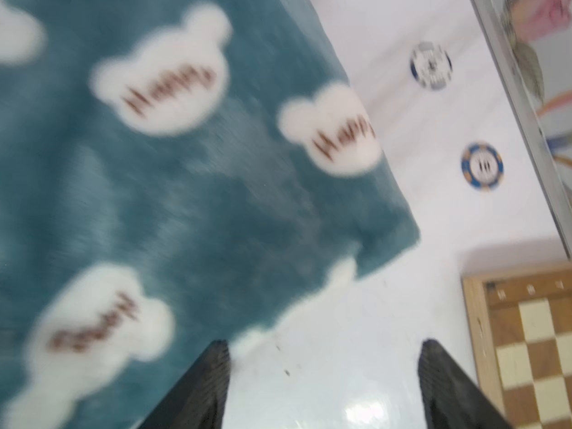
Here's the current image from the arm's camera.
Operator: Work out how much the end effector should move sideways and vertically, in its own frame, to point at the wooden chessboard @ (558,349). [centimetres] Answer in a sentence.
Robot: The gripper should go 17.6 centimetres right and 11.8 centimetres down.
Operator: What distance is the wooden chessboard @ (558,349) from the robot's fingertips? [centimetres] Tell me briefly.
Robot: Looks like 23.2 centimetres.
